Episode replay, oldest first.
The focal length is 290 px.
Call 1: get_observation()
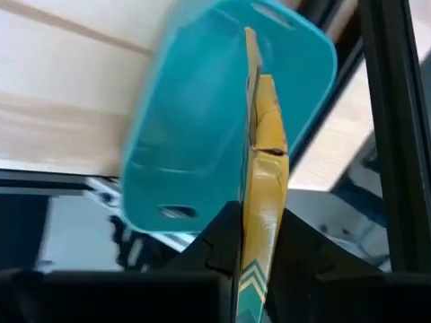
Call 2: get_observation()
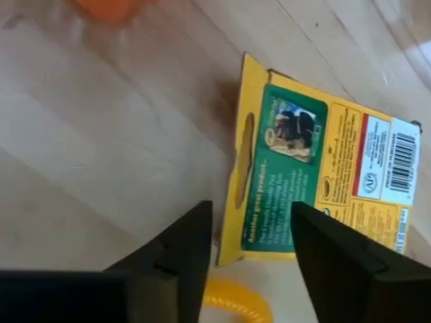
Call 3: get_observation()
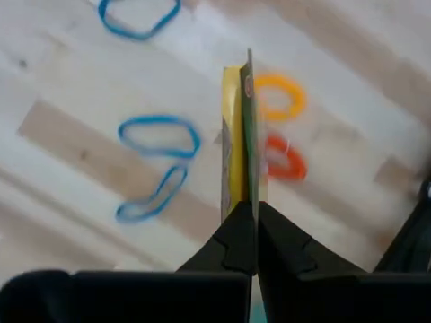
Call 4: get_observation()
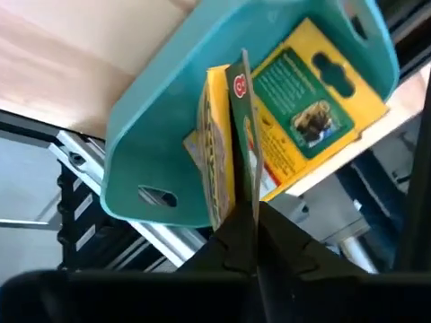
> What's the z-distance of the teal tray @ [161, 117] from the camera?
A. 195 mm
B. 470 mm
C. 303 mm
A
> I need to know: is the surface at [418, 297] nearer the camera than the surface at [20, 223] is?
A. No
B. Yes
B
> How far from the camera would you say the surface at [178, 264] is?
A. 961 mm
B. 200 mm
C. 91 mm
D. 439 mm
B
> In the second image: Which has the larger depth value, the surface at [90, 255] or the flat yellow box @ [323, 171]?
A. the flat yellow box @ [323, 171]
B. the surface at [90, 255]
A
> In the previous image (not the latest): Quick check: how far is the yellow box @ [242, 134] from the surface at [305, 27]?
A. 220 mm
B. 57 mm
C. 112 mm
A
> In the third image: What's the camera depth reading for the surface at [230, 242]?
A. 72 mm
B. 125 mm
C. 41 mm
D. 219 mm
A
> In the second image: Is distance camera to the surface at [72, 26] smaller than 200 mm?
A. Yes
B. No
A
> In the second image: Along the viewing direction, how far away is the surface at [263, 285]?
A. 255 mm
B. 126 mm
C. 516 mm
B
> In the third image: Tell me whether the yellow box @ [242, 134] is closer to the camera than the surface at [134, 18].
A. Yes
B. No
A
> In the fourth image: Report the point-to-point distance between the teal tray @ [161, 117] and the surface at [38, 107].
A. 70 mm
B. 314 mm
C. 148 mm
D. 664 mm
A
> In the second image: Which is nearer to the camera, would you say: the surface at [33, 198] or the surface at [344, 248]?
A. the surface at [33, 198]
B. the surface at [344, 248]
B
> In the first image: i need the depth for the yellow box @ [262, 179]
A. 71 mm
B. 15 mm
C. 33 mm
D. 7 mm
A
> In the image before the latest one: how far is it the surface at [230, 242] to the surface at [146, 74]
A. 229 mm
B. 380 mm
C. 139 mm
A
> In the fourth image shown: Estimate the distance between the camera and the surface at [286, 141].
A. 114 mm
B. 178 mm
B
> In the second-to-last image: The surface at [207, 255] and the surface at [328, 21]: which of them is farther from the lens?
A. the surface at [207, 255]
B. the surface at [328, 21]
B
